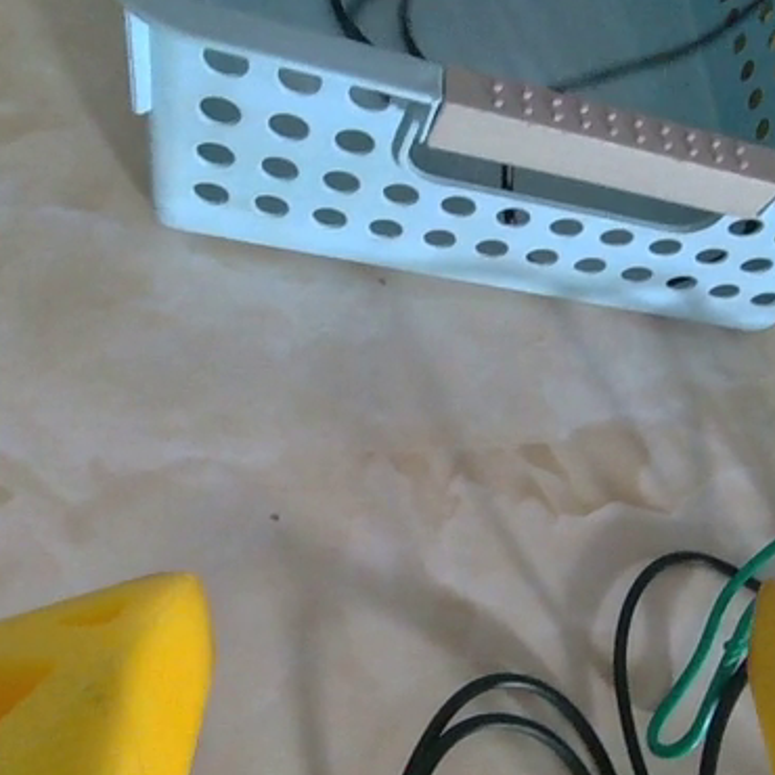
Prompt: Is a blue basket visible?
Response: yep

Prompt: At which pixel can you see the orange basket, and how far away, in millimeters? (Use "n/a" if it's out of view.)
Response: n/a

